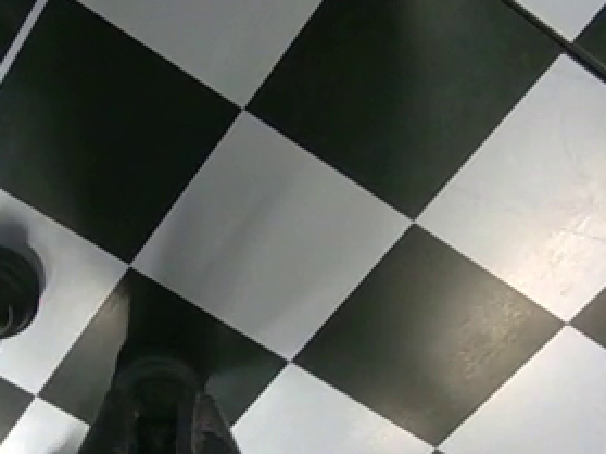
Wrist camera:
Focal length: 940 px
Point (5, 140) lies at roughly 0.138 metres from the camera.
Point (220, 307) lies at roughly 0.152 metres from the camera.
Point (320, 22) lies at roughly 0.133 metres from the camera.
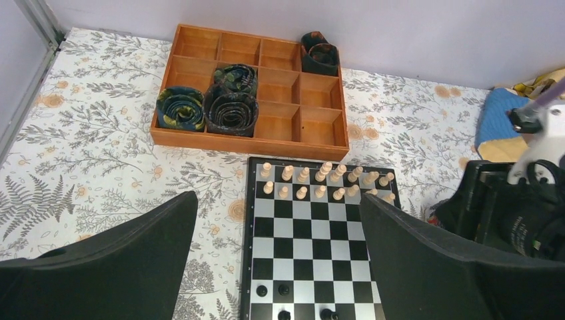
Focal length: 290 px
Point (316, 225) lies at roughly 0.479 metres from the camera.
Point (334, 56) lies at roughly 0.607 metres from the camera.
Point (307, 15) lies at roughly 0.567 metres from the camera.
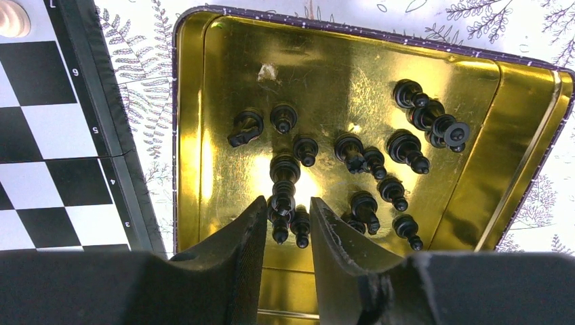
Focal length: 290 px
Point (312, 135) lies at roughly 0.181 metres from the camera.
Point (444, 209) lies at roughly 0.204 metres from the camera.
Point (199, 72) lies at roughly 0.156 metres from the camera.
